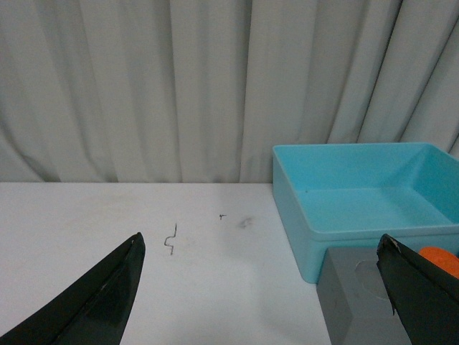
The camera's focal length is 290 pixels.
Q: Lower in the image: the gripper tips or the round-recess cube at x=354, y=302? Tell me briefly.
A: The round-recess cube at x=354, y=302 is lower in the image.
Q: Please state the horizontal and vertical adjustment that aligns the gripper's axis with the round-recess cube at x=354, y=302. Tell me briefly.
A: Roughly 0.114 m to the right and 0.176 m down.
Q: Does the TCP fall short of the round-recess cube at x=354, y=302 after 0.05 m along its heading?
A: yes
